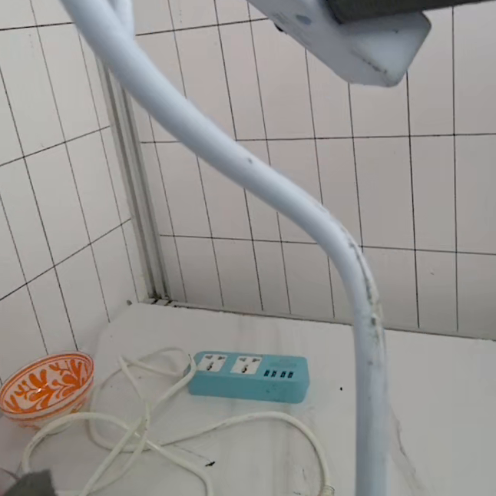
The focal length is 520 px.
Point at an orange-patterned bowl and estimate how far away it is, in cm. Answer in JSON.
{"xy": [47, 389], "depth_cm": 64.9}
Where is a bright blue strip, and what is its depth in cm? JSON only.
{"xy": [249, 375], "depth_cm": 63.0}
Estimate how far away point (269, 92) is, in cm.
74.7
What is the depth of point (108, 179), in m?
0.836
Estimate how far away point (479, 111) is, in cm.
65.8
